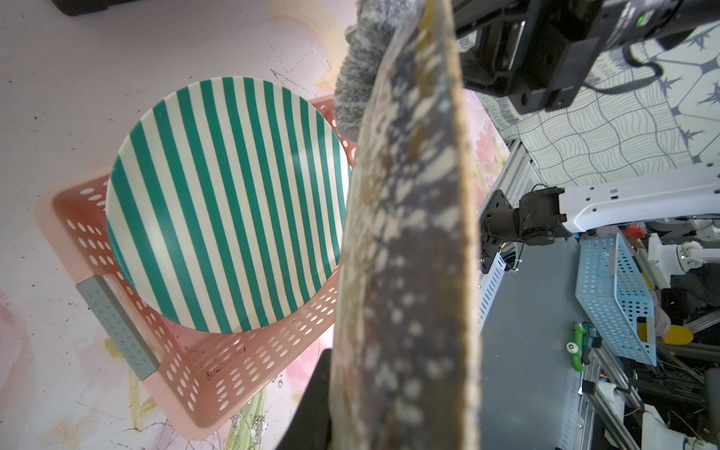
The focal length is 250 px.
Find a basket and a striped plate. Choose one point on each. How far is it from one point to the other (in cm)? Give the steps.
Basket: at (613, 296), depth ~ 59.6 cm
Striped plate: at (231, 175), depth ~ 24.6 cm
Gap in the image plane ~ 76.1 cm
Depth gap = 59.6 - 24.6 = 35.0 cm
Straight-line distance = sqrt(gap in the image plane**2 + depth gap**2) = sqrt(76.1**2 + 35.0**2) = 83.8 cm
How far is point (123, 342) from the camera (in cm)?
18.0
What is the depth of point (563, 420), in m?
0.556
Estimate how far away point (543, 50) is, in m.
0.160
